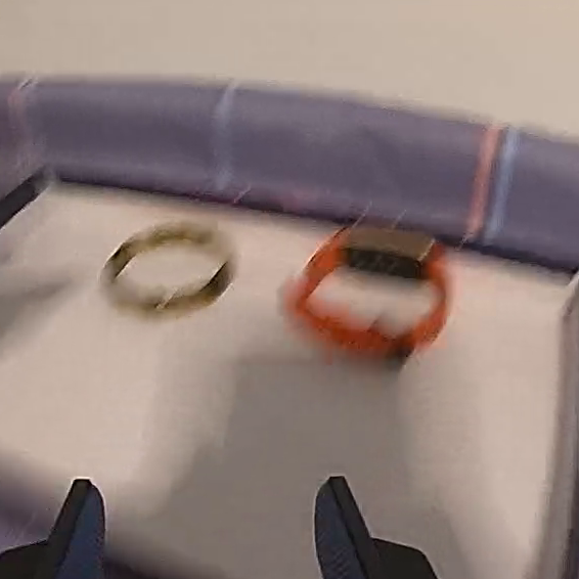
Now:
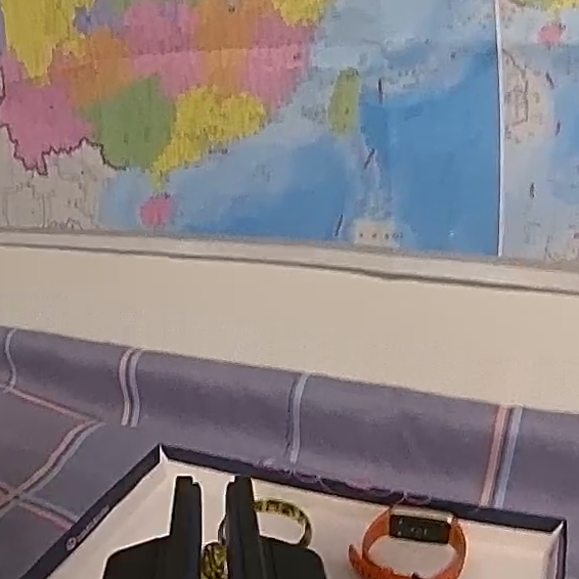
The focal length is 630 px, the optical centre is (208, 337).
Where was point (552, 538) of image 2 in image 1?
[572, 287]
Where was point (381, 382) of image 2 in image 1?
[330, 91]
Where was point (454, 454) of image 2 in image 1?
[430, 178]
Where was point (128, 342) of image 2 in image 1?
[22, 69]
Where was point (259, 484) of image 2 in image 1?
[167, 201]
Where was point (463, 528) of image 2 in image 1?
[445, 266]
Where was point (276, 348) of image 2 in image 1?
[197, 55]
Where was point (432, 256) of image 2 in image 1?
out of view
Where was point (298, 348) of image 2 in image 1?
[223, 53]
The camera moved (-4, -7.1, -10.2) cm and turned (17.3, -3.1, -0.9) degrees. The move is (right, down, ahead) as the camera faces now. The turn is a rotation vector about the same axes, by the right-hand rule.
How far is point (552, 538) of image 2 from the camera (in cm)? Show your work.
In image 1: (572, 287)
Lens distortion: too large to triangulate
Estimated depth: about 33.8 cm
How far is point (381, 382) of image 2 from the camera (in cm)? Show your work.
In image 1: (330, 91)
Lens distortion: too large to triangulate
Estimated depth: about 48.5 cm
